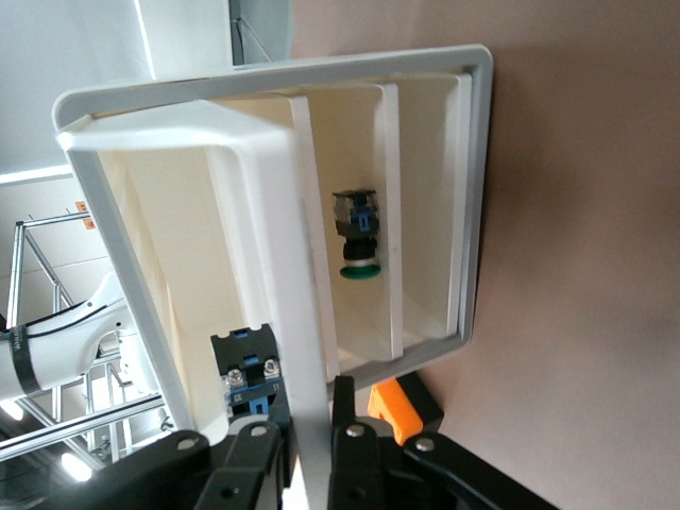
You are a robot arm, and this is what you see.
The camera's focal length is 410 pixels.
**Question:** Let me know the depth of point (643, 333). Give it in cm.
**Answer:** 25.8 cm.

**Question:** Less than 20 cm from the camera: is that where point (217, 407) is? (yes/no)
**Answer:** No.

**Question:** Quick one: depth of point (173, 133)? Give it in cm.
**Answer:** 13.5 cm.

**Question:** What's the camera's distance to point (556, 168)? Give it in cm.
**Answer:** 28.8 cm.

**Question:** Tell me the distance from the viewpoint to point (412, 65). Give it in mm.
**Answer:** 281 mm.

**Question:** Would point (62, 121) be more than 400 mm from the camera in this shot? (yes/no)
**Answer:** No.

